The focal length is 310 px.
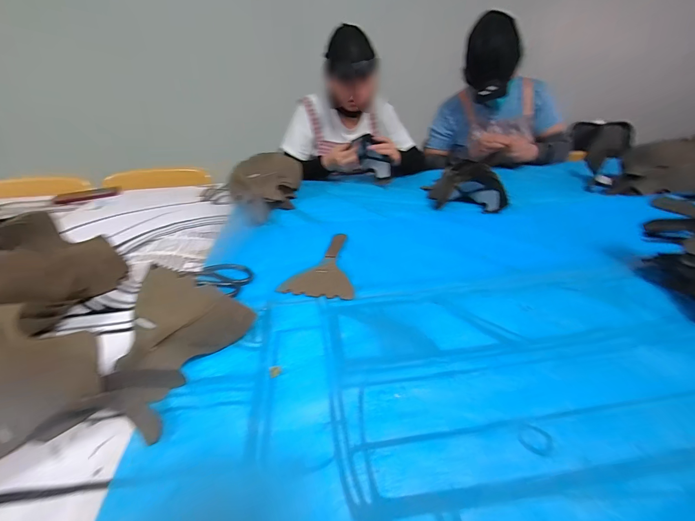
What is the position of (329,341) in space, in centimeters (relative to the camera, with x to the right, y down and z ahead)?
(-2.3, 10.5, 40.1)

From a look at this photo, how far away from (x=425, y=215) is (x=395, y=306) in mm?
318

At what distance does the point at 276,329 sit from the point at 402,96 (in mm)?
1898

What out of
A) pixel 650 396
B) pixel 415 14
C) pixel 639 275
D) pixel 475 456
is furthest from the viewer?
pixel 415 14

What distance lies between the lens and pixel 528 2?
1257 millimetres

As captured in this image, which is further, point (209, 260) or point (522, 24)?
point (522, 24)

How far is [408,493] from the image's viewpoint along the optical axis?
9.93 inches

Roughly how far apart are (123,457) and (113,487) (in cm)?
2.5

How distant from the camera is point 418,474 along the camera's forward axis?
26.5cm

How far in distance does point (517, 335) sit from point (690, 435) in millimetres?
162

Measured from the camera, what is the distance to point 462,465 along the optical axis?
0.882ft

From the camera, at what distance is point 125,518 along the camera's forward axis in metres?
0.239

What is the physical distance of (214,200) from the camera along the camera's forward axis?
0.848m

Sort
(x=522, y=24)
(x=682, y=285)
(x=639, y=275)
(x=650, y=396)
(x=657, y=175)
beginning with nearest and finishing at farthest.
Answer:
(x=650, y=396), (x=682, y=285), (x=639, y=275), (x=657, y=175), (x=522, y=24)

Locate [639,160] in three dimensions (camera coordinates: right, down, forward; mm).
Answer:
(655, -225, 696)

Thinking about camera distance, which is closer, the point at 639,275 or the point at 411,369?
the point at 411,369

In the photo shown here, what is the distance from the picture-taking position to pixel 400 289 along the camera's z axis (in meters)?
0.491

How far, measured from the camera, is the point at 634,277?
455mm

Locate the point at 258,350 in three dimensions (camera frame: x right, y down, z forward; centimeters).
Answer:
(-11.0, 11.2, 38.6)

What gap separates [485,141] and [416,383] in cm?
84.5

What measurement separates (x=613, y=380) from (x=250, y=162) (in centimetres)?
76.0

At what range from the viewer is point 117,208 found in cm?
79.5
